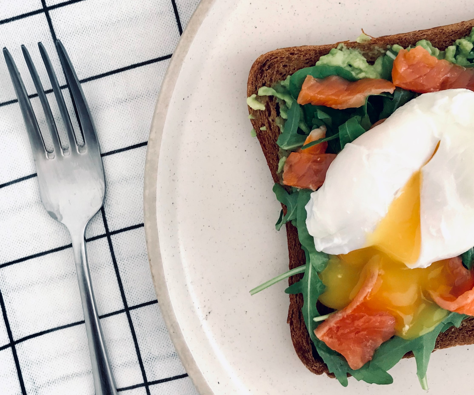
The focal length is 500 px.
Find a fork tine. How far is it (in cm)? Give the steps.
Pixel: (26, 109)
Opposite edges: (5, 48), (42, 157)
Span in pixels = √((42 - 5)² + (157 - 48)²) = 115 px
Physical span ≈ 4.4 cm
Distance from the camera = focal length · physical span / span in pixels = 500 · 4.4 / 115 = 19.1 cm
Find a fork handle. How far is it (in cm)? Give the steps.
Pixel: (92, 322)
Opposite edges: (76, 232), (106, 394)
Span in pixels = √((106 - 76)² + (394 - 232)²) = 165 px
Physical span ≈ 6.3 cm
Distance from the camera = focal length · physical span / span in pixels = 500 · 6.3 / 165 = 19.1 cm
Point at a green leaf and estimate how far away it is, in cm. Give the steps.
Pixel: (414, 346)
Opposite edges: (369, 368), (464, 317)
Span in pixels = √((464 - 369)² + (368 - 317)²) = 108 px
Physical span ≈ 3.9 cm
Distance from the camera = focal length · physical span / span in pixels = 500 · 3.9 / 108 = 18.1 cm
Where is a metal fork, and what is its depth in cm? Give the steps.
Pixel: (69, 184)
Opposite edges: (39, 42), (110, 393)
Span in pixels = √((110 - 39)² + (393 - 42)²) = 358 px
Physical span ≈ 13.7 cm
Distance from the camera = focal length · physical span / span in pixels = 500 · 13.7 / 358 = 19.1 cm
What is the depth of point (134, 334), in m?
0.195
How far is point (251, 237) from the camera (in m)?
0.193
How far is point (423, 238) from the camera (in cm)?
16.3
